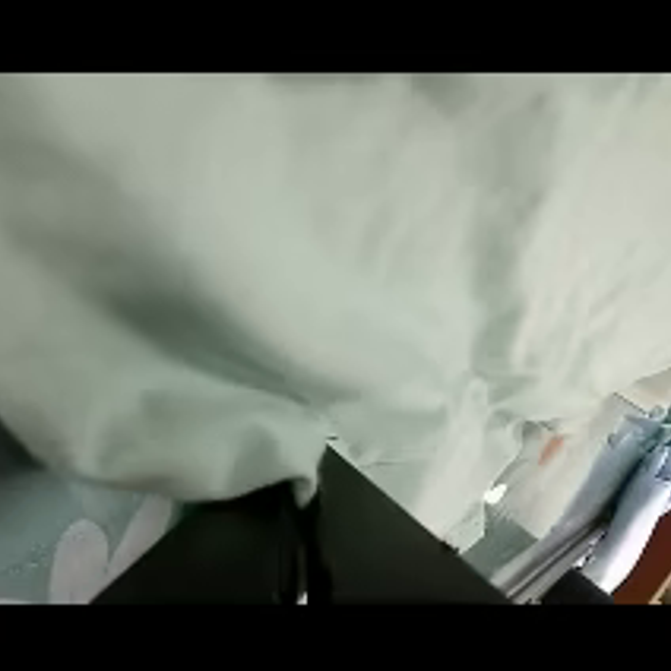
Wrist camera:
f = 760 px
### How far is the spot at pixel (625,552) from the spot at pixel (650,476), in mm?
89 mm or so.

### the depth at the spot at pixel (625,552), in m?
Its depth is about 0.779 m.

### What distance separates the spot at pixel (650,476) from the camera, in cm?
Roughly 75.0 cm from the viewpoint.

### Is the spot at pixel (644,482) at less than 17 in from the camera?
Nope

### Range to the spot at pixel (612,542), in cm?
The spot at pixel (612,542) sits about 77.8 cm away.

